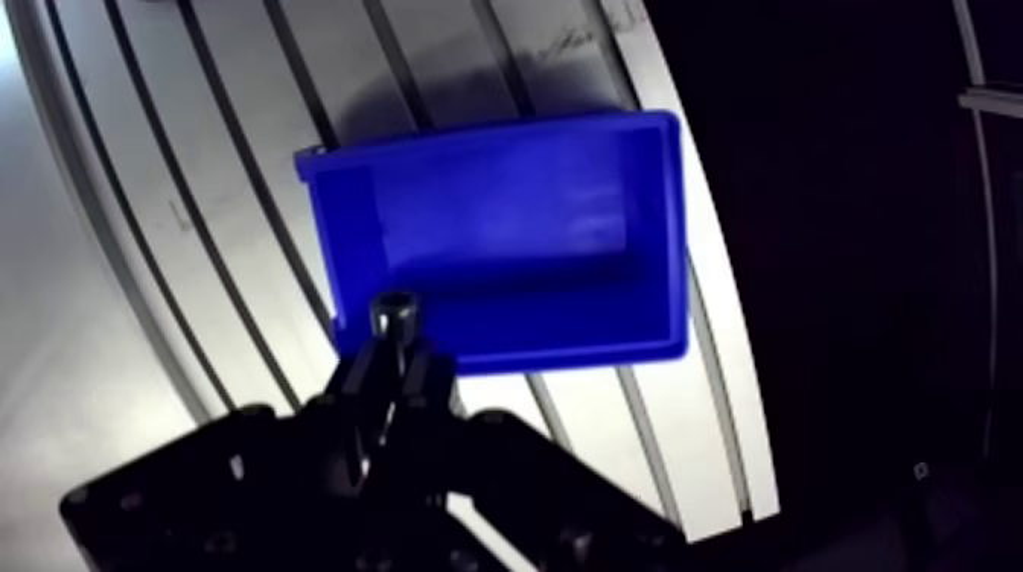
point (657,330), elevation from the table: 6.1 centimeters.
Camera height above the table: 29.3 centimeters.
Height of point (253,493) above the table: 22.1 centimeters.
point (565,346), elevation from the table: 6.6 centimeters.
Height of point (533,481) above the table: 20.3 centimeters.
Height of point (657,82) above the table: 0.0 centimeters.
